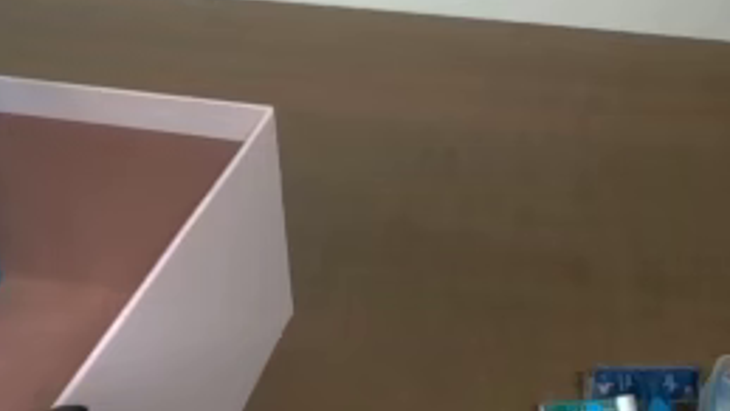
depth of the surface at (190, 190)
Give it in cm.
35.1 cm

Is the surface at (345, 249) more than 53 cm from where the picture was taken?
No

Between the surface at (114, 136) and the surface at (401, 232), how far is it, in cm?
13.5 cm

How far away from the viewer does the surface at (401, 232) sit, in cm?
42.1 cm

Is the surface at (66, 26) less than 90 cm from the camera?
Yes

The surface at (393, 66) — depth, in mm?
566 mm

